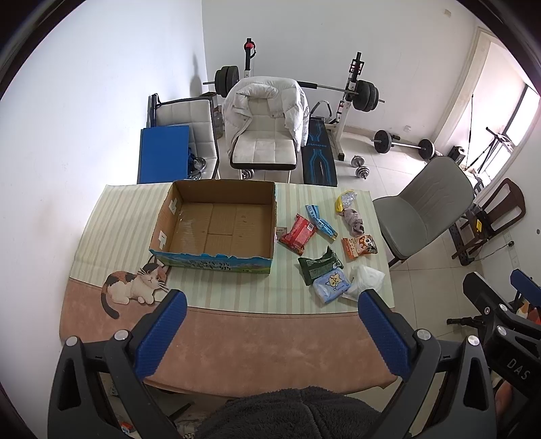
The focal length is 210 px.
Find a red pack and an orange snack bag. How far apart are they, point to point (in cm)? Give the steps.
Red pack: pixel (298, 233), depth ≈ 63.3 cm
Orange snack bag: pixel (358, 247), depth ≈ 62.7 cm
Difference across the image ≈ 20.6 cm
Depth difference = 63.3 − 62.7 = 0.6 cm
Distance = √(difference across the image² + depth difference²) = √(20.6² + 0.6²) = 20.6 cm
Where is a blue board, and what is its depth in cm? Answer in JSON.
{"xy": [164, 154], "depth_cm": 103.7}
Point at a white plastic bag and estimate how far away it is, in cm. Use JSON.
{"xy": [367, 279], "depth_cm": 53.2}
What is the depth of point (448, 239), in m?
1.54
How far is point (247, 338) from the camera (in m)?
0.49
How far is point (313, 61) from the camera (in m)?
1.53
